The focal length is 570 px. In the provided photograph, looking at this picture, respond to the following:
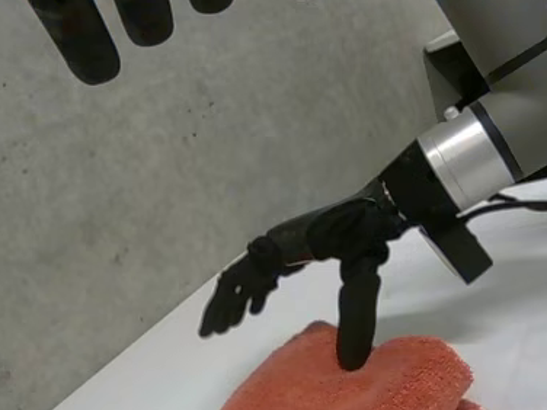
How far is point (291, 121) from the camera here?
1.145 meters

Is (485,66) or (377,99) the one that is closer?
(485,66)

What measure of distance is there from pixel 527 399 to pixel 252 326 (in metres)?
0.353

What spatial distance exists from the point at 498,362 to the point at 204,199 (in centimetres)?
62.3

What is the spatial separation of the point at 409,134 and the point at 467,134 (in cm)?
118.5

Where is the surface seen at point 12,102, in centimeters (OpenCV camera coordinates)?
(-32.2, -12.7, 73.3)

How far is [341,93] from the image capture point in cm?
129.6

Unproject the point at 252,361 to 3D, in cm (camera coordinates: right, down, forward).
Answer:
(-2.0, 15.3, 56.1)

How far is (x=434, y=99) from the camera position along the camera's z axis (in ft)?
5.479

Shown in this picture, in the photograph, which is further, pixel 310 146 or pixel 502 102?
pixel 310 146

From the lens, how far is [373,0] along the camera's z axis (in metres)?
1.493

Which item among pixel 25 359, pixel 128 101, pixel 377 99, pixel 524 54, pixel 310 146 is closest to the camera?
pixel 524 54

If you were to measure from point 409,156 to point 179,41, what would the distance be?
0.673 m

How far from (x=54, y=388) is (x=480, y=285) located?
515mm

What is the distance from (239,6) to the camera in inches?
42.82

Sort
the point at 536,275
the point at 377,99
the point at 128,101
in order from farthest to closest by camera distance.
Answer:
the point at 377,99 > the point at 128,101 > the point at 536,275

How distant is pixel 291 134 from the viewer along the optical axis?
1.137 m

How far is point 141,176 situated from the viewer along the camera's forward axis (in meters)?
0.854

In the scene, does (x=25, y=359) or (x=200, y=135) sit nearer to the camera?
(x=25, y=359)

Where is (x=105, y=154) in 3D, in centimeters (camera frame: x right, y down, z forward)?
(-23.2, -7.0, 81.7)

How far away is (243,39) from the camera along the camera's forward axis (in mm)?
1081

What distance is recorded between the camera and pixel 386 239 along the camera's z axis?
1.256ft

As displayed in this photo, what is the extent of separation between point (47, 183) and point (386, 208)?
51.2 cm
